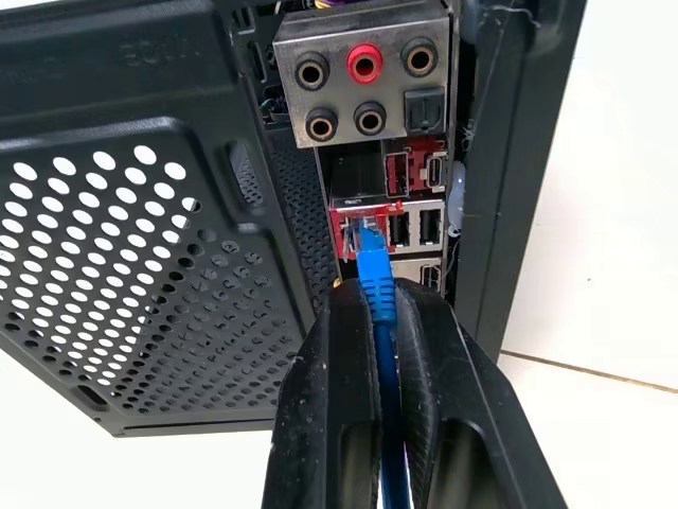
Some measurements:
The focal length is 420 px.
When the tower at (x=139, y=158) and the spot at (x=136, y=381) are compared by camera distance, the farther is the spot at (x=136, y=381).
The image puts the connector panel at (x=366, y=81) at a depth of 91 millimeters.
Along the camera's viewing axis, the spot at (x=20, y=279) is 129 millimeters out.
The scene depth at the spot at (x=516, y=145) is 99 millimeters.
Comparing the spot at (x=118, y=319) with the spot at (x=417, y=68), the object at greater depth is the spot at (x=118, y=319).
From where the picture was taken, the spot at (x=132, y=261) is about 124 millimeters away.
